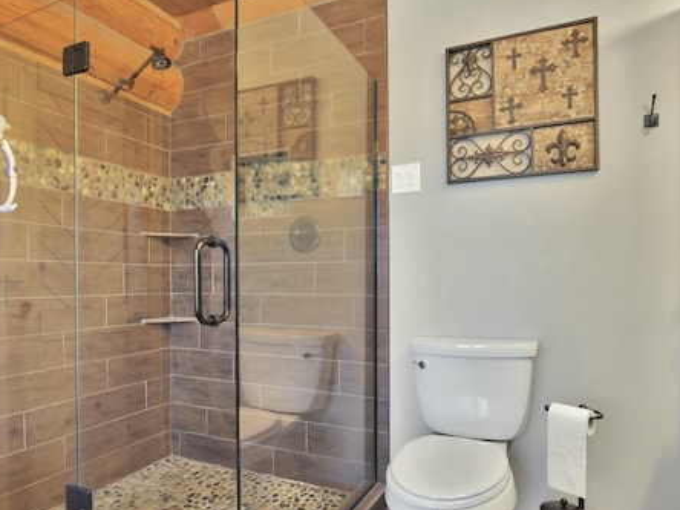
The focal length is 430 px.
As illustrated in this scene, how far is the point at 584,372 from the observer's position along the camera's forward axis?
1633mm

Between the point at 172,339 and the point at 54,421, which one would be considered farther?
the point at 172,339

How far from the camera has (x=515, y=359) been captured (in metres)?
1.57

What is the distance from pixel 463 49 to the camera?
1874 mm

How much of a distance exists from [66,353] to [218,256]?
830 mm

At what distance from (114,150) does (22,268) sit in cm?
74

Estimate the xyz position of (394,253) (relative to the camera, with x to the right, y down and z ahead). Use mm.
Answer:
(245, -3, 1953)

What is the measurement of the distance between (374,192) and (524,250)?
71 centimetres

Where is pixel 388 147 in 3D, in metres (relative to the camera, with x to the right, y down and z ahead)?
(0.22, -0.48, 2.01)

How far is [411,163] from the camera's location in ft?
6.39

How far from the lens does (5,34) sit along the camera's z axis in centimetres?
180

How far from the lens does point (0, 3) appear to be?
1770 millimetres

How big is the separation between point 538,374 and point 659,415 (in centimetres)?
42

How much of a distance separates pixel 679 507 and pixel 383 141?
6.04 feet

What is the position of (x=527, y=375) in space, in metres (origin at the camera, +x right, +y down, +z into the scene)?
(0.70, 0.45, 1.57)

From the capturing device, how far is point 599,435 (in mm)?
1599

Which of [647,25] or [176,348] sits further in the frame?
[176,348]

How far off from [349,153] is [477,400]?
1203 mm

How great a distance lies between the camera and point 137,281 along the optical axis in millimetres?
2318

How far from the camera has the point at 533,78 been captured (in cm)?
175

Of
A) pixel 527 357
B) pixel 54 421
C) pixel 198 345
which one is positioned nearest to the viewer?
pixel 527 357

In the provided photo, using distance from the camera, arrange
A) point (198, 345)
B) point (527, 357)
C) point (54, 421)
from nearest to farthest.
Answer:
point (527, 357) → point (54, 421) → point (198, 345)
